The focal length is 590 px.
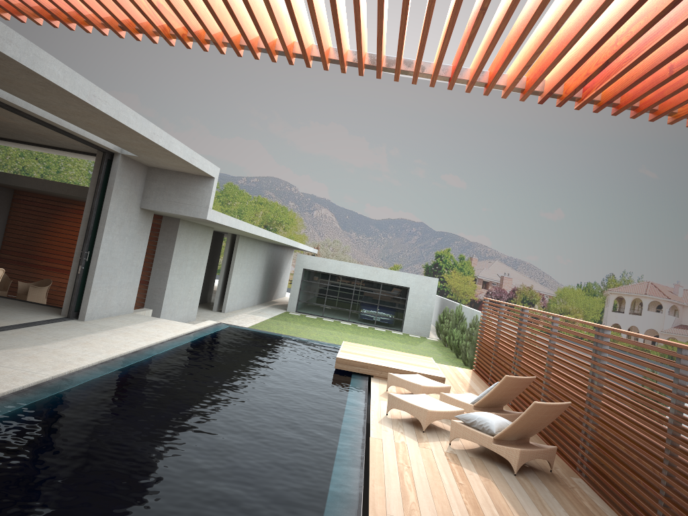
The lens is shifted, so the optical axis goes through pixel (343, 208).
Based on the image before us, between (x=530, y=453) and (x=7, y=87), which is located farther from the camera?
(x=7, y=87)

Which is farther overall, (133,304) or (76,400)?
(133,304)

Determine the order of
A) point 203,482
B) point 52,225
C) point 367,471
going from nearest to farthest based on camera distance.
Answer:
1. point 203,482
2. point 367,471
3. point 52,225

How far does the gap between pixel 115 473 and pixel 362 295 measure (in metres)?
23.8

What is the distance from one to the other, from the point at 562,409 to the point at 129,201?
920 centimetres

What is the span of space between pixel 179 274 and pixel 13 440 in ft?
37.7

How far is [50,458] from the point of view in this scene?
470cm

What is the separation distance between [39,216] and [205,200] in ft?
20.5

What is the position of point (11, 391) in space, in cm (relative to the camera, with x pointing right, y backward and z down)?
(-349, -623, 192)

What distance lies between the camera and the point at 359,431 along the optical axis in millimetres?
7061

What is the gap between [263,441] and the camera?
605 cm

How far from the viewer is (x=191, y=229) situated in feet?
54.7

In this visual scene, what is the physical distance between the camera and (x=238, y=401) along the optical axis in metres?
7.45

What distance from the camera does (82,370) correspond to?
7.60 metres

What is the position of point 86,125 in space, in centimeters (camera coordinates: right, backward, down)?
(-384, -884, -123)

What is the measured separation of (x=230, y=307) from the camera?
23.0 meters

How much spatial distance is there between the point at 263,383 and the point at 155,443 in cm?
329

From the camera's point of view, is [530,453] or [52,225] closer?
[530,453]

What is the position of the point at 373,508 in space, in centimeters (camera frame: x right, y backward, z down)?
(24, -484, 245)

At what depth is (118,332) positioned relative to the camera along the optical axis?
10.7 m

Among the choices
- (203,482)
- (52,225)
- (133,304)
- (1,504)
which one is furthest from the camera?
(52,225)

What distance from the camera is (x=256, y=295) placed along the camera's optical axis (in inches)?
1107

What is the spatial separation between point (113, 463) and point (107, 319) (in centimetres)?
771
